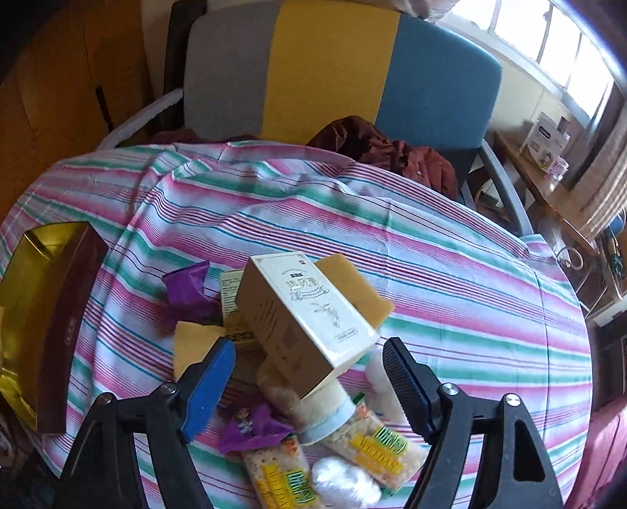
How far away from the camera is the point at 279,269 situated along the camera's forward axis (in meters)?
0.17

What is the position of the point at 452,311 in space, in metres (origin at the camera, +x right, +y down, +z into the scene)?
(0.174, 0.047, 0.252)

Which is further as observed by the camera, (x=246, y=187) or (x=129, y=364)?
(x=246, y=187)

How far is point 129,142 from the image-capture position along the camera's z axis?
553mm

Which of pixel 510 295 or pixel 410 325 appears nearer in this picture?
pixel 410 325

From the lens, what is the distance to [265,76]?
588mm

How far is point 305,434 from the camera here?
14.7 centimetres

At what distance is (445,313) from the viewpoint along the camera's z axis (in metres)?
0.25

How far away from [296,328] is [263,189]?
0.22 metres

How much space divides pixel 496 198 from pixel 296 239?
1315 mm

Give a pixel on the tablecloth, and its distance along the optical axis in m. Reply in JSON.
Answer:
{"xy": [431, 274], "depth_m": 0.275}

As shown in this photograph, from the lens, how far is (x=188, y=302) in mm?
199

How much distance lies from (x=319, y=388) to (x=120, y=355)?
8.10 inches

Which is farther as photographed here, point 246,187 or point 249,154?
point 249,154

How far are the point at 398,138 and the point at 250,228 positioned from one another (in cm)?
64.2

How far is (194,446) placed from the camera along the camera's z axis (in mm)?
156

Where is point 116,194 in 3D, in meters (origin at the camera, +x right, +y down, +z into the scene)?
(-0.332, -0.138, 0.303)

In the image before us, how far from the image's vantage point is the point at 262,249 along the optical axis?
10.53 inches
